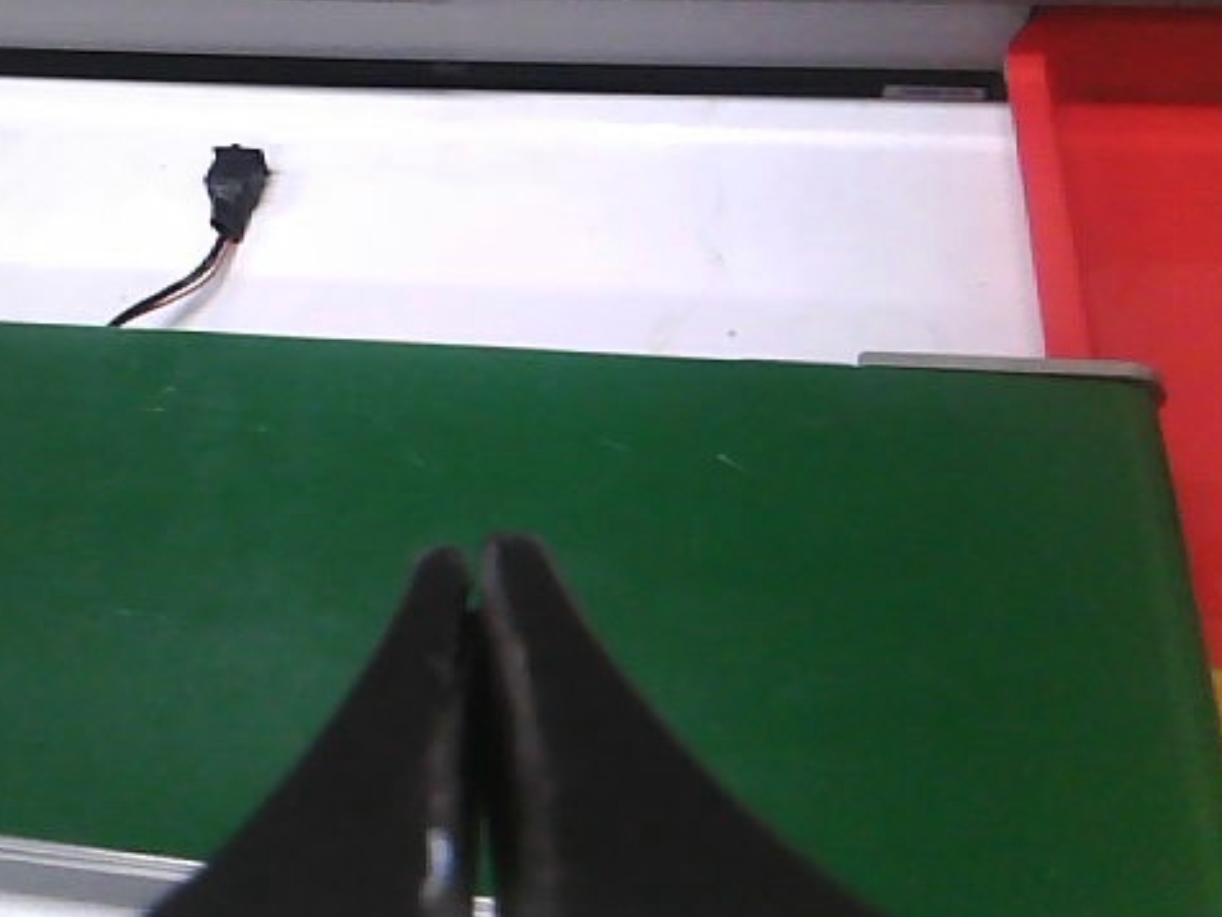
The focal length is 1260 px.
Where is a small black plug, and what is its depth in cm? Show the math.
Position in the image: (237, 173)
Endpoints: (218, 230), (247, 150)
Size in pixels = sqrt((247 - 218)^2 + (230 - 150)^2) = 85 px
Actual size: about 3.5 cm
Distance from the camera = focal length * actual size / size in pixels = 1260 * 3.5 / 85 = 51.9 cm
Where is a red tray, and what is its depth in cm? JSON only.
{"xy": [1156, 116], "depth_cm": 48.4}
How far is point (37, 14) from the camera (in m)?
0.549
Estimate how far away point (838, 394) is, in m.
0.350
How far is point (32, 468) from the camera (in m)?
0.366
